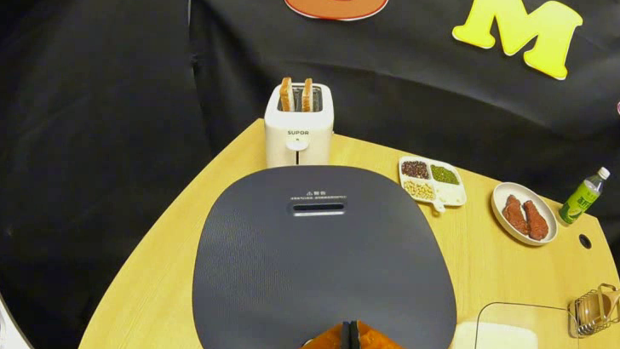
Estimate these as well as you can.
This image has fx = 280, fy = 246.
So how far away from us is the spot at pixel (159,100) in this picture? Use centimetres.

66.8 cm

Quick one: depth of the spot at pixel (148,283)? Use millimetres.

323 mm

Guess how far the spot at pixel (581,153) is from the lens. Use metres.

0.484 m

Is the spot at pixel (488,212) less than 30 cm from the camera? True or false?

false

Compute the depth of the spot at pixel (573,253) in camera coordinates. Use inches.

14.1 in

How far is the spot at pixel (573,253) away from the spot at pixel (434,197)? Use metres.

0.378 m

